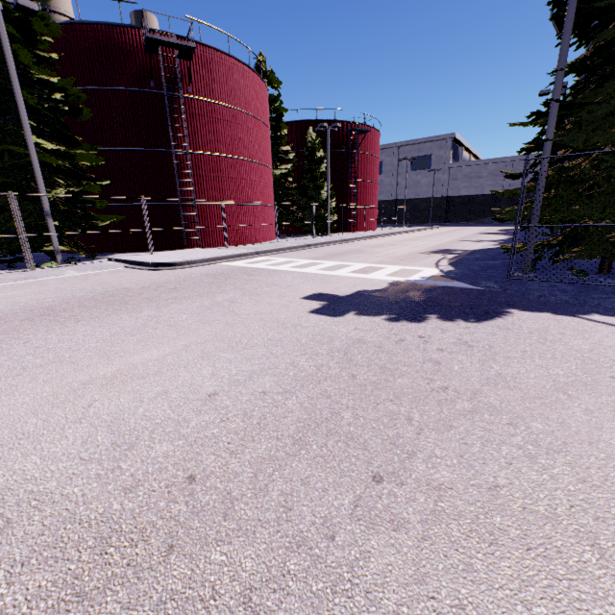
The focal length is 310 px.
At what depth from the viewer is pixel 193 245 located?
68.6 feet

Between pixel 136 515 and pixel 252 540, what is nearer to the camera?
pixel 252 540

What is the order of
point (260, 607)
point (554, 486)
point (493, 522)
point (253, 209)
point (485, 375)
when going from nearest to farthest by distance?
point (260, 607) → point (493, 522) → point (554, 486) → point (485, 375) → point (253, 209)

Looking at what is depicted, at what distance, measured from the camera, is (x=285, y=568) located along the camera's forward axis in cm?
177

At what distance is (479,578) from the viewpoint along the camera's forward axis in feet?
5.57

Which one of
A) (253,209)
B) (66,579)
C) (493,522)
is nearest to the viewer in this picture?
(66,579)

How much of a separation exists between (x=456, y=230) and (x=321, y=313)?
38872 mm

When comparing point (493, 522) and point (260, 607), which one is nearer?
point (260, 607)

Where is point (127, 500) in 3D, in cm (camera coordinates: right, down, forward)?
(-131, 140, 223)

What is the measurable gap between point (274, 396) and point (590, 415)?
10.5ft

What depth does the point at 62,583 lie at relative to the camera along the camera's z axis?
1726mm

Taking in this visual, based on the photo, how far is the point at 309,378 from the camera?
3873mm

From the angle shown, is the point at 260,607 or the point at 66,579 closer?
the point at 260,607

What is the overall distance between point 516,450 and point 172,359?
4.22m

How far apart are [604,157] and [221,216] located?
19.5 metres

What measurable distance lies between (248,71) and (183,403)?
25612 millimetres

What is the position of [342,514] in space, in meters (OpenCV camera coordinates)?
(0.24, 1.40, 2.08)

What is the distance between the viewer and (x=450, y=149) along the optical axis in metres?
56.6

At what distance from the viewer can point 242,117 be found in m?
21.7

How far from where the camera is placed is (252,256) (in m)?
16.5

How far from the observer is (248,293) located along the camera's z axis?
331 inches

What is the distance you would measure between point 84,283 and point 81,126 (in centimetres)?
1342

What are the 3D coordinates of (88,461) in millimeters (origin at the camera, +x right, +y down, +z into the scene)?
(-1854, 1308, 2607)
